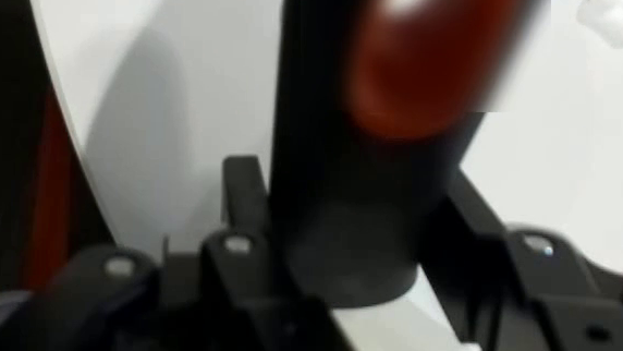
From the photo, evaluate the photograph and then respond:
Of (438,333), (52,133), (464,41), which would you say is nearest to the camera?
(464,41)

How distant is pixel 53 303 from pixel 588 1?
10.32 inches

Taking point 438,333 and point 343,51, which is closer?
point 343,51

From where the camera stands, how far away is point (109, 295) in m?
0.110

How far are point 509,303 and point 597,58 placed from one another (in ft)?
0.757

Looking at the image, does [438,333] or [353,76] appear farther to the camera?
[438,333]

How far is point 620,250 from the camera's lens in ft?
1.236

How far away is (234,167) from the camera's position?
0.161 m

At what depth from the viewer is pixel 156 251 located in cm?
32.6

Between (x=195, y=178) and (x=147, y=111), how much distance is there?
0.035 metres

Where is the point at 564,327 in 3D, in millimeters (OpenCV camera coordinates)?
(30, 18, 105)

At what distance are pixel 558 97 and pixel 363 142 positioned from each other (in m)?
0.231

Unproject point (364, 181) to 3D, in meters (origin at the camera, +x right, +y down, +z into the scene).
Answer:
(0.008, 0.001, 0.132)

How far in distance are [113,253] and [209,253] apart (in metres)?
0.015

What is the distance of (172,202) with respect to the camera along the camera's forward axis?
31.9 centimetres

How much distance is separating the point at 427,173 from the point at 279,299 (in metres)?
0.038

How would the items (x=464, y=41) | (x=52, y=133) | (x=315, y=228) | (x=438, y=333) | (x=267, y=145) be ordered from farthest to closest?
(x=52, y=133), (x=438, y=333), (x=267, y=145), (x=315, y=228), (x=464, y=41)

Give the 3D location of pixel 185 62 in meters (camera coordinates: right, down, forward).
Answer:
(-0.047, -0.042, 0.292)

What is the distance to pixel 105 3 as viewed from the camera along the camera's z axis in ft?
0.902

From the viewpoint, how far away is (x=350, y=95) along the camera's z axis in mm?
114

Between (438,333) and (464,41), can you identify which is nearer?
(464,41)

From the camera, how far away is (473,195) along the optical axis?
154 mm

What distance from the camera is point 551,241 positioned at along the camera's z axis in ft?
0.445
